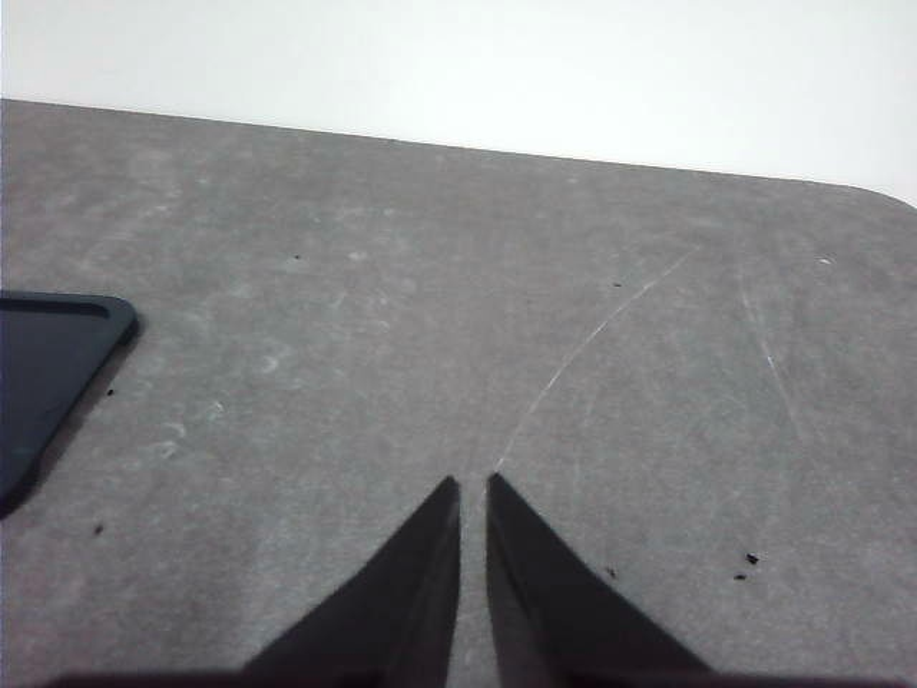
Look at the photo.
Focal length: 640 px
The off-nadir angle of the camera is 56 degrees.
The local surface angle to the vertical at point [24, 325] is 90 degrees.
